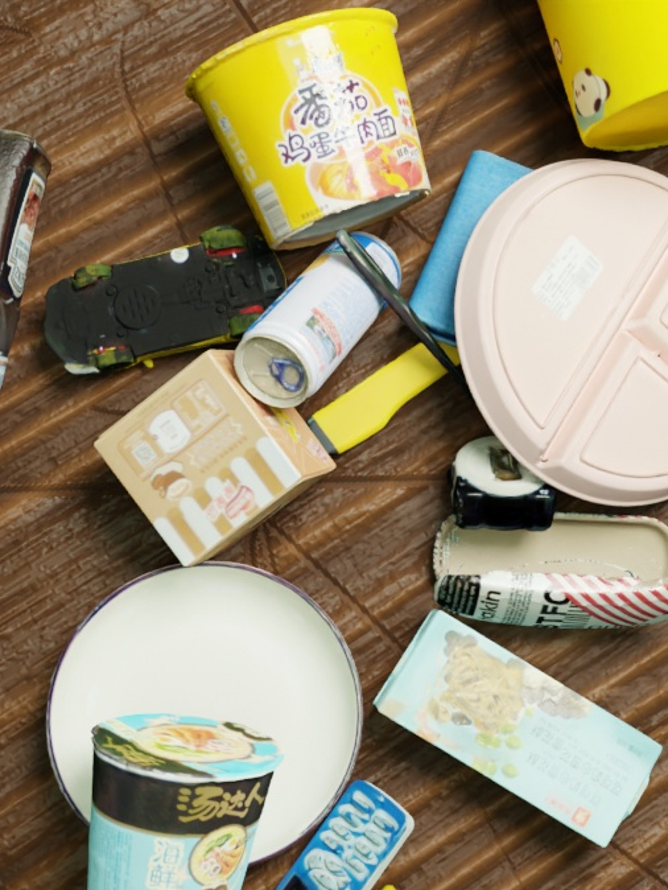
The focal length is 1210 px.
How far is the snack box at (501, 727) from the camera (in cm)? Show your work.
Edge pixels: (400, 656), (639, 801)
Actual span across the line of sight ≈ 17.9 cm
Span in pixels = √((639 - 400)² + (801 - 656)²) = 280 px
Depth = focal length × actual span / span in pixels = 1210 × 17.9 / 280 = 77.4 cm
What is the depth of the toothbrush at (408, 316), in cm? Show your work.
Edge pixels: (336, 232), (466, 384)
Actual span across the line of sight ≈ 12.7 cm
Span in pixels = √((466 - 336)² + (384 - 232)²) = 200 px
Depth = focal length × actual span / span in pixels = 1210 × 12.7 / 200 = 76.8 cm
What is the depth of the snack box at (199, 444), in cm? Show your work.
Edge pixels: (149, 521), (298, 411)
Actual span across the line of sight ≈ 11.4 cm
Span in pixels = √((298 - 149)² + (521 - 411)²) = 185 px
Depth = focal length × actual span / span in pixels = 1210 × 11.4 / 185 = 74.6 cm
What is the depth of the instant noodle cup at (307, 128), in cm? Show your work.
Edge pixels: (189, 96), (396, 17)
Actual span across the line of sight ≈ 13.8 cm
Span in pixels = √((396 - 189)² + (96 - 17)²) = 222 px
Depth = focal length × actual span / span in pixels = 1210 × 13.8 / 222 = 75.2 cm
